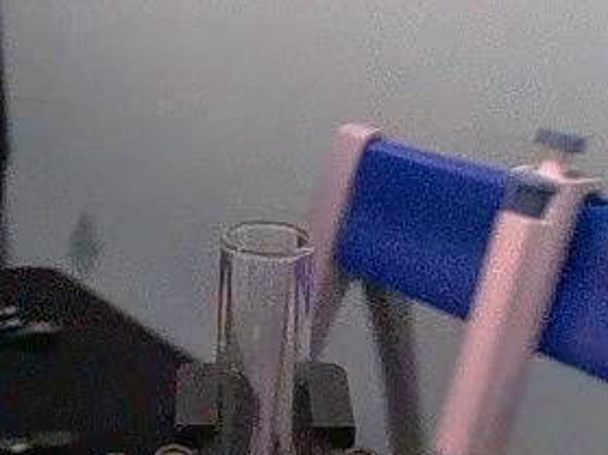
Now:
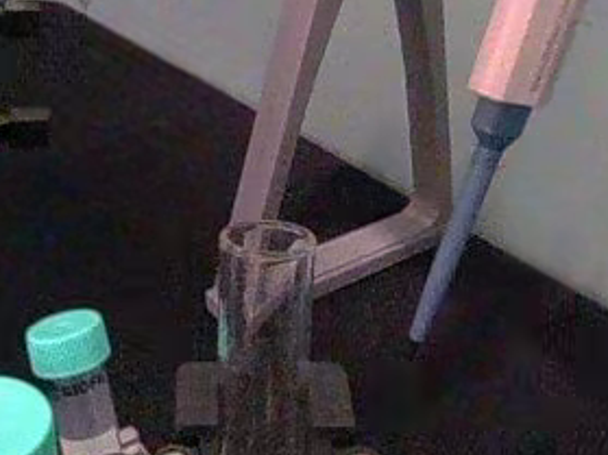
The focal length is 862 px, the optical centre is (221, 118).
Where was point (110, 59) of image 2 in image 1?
[105, 336]
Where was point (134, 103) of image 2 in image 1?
[129, 385]
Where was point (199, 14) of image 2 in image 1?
[191, 298]
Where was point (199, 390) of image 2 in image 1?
on the gripper
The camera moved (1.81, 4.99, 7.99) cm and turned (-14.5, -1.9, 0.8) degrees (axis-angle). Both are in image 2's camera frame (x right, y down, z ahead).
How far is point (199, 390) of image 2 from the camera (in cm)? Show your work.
Match in image 1: it moves with the camera, so can't triangulate
Estimated depth ≈ 14.8 cm
